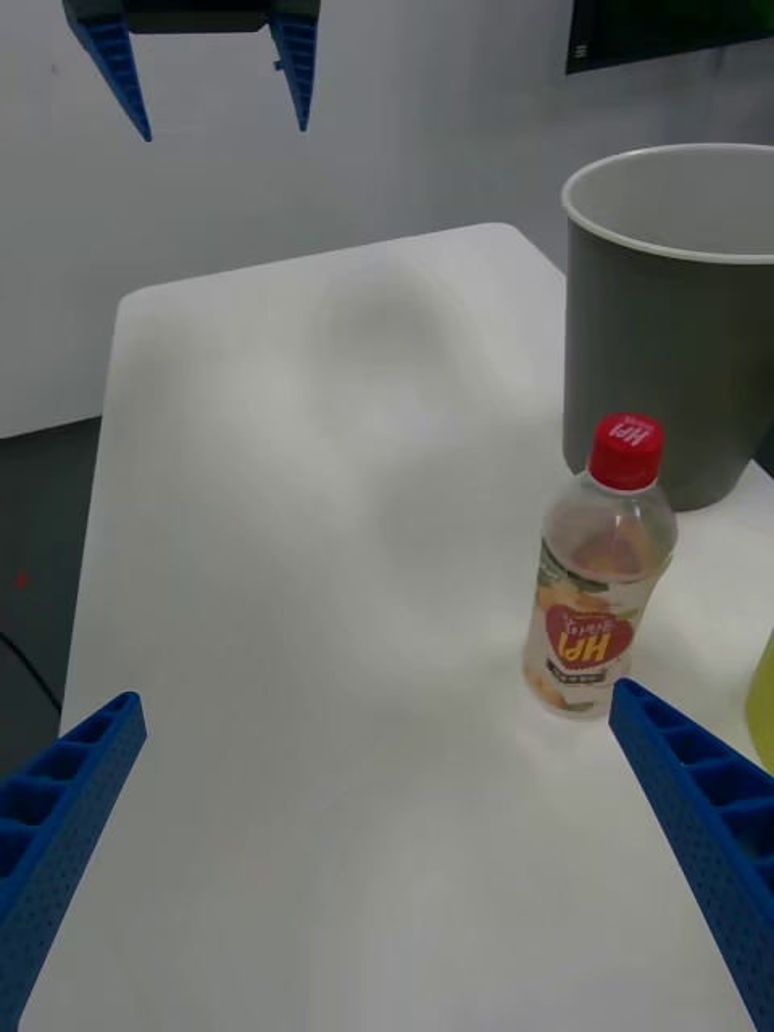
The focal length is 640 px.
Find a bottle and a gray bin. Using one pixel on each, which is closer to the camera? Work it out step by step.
Bottle: pixel (605, 545), depth ≈ 30.5 cm
Gray bin: pixel (669, 284), depth ≈ 38.4 cm
Comparison: 30.5 < 38.4
Answer: bottle
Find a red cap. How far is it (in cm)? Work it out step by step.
Position in the image: (621, 453)
Opposite edges: (617, 490), (636, 414)
Size in pixels = √((636 - 617)² + (490 - 414)²) = 78 px
Actual size ≈ 3.5 cm
Distance from the camera = focal length · actual size / size in pixels = 640 · 3.5 / 78 = 28.7 cm
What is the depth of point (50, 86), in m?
1.37
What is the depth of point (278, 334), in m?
0.80
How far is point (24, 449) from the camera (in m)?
1.89
